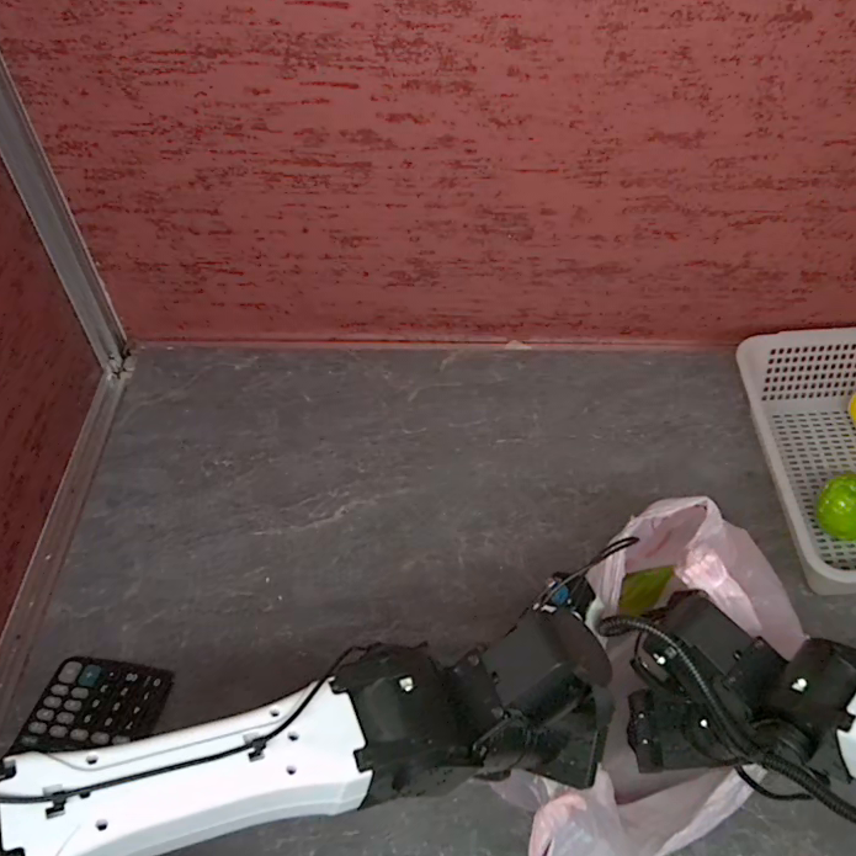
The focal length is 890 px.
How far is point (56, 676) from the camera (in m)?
0.91
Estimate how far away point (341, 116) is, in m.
1.00
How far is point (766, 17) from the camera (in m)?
0.91
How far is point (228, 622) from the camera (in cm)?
97.4
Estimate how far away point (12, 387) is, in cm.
103.3
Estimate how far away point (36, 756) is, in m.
0.44
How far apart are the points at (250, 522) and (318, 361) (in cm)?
27.2
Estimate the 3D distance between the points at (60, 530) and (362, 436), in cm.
38.2
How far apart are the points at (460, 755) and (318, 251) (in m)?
0.78
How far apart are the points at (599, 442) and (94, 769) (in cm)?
78.6
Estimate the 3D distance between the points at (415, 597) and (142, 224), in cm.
58.5
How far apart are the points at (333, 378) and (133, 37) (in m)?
0.47
